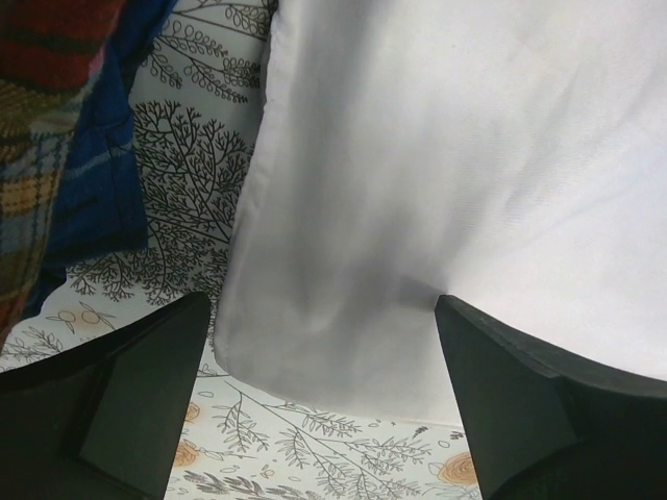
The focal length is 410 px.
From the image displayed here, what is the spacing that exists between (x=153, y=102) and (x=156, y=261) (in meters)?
0.06

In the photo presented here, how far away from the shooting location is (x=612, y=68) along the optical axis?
0.377 feet

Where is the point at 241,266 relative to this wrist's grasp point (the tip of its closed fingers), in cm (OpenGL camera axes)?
(-2.8, 1.4, 0.7)

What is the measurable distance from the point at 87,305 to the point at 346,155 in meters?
0.12

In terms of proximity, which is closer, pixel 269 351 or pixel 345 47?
pixel 345 47

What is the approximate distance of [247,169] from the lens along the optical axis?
0.13 meters

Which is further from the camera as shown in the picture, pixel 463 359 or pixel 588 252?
pixel 588 252

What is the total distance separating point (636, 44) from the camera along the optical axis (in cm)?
11.2

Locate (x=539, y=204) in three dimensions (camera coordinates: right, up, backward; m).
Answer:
(0.071, 0.016, -0.135)

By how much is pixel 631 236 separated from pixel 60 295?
0.21 m

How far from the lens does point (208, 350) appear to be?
0.573 feet

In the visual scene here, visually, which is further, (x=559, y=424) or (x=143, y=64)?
(x=143, y=64)

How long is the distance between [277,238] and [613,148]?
0.363 ft

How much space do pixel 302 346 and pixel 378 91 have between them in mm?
98

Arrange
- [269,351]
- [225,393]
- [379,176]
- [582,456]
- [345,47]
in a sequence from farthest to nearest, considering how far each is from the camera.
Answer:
[225,393], [269,351], [379,176], [345,47], [582,456]

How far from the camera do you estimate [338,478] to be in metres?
0.24

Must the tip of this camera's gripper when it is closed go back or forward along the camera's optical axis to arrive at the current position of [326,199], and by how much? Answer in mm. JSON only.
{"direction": "back", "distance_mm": 18}

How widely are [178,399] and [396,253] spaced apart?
0.08 m

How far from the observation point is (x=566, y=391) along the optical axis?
0.07 meters

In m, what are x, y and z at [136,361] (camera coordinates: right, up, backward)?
(-0.043, -0.025, -0.092)

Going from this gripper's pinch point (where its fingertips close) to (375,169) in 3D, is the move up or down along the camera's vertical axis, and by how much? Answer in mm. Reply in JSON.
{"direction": "up", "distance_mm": 44}

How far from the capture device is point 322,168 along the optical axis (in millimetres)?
126

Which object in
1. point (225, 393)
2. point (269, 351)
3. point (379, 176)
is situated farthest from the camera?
point (225, 393)

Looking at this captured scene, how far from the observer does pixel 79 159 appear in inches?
3.90

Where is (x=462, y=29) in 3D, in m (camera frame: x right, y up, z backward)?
(0.037, 0.060, -0.108)

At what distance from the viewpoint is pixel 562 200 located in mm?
135

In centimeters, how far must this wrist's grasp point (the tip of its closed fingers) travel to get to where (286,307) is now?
1.4
